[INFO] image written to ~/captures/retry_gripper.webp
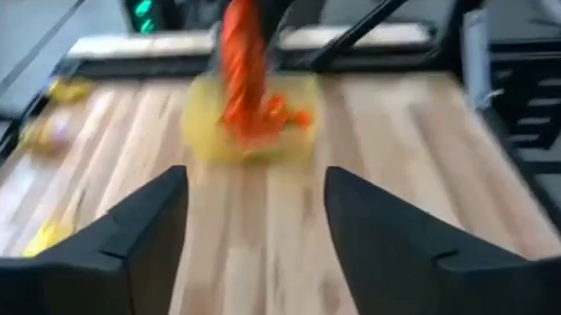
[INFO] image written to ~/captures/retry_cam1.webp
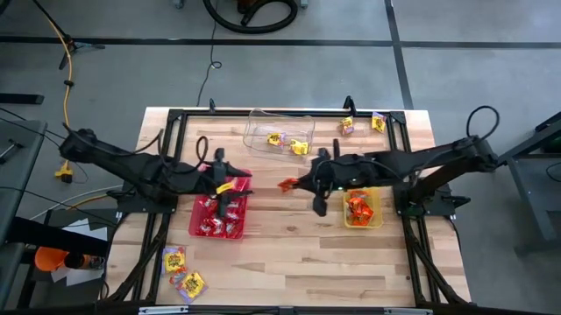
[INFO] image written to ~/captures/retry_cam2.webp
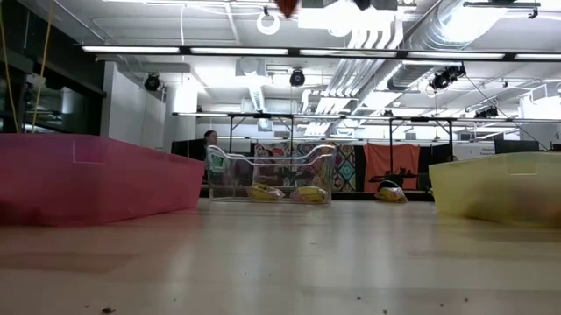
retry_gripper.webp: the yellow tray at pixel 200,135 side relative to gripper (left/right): left
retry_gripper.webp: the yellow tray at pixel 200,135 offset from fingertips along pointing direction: 0.382 m
